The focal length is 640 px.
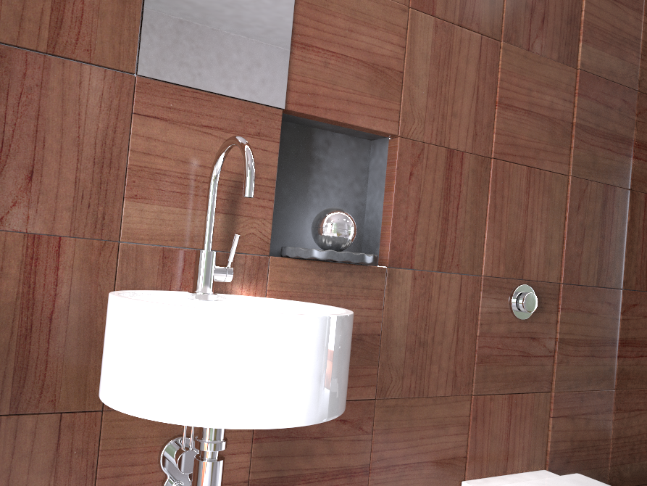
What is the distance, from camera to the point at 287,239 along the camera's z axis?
5.04 feet

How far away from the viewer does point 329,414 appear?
1006 mm

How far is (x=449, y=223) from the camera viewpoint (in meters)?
1.65

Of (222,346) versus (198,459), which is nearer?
(222,346)

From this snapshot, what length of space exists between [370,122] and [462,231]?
1.28 ft

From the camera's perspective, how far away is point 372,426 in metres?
1.53

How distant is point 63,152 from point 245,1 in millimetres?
486

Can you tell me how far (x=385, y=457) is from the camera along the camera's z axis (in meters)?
1.55

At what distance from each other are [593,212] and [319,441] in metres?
1.10

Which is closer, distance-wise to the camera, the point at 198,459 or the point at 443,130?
the point at 198,459

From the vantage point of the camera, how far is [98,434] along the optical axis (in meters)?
1.20

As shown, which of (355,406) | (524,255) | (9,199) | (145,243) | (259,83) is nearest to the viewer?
(9,199)

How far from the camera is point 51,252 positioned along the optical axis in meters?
1.16

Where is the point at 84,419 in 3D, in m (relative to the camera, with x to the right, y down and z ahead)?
(-0.44, 0.33, 1.19)

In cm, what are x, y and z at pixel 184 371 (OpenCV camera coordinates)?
(-20, 18, 91)

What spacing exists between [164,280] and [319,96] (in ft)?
1.75

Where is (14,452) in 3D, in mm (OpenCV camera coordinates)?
(-541, 367, 1132)

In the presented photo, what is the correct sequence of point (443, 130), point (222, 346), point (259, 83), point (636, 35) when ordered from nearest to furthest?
1. point (222, 346)
2. point (259, 83)
3. point (443, 130)
4. point (636, 35)

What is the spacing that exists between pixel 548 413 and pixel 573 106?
2.96 feet

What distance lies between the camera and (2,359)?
1120 mm

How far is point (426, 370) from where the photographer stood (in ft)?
5.30

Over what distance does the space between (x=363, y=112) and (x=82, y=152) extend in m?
0.64

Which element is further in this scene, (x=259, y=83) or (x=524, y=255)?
(x=524, y=255)
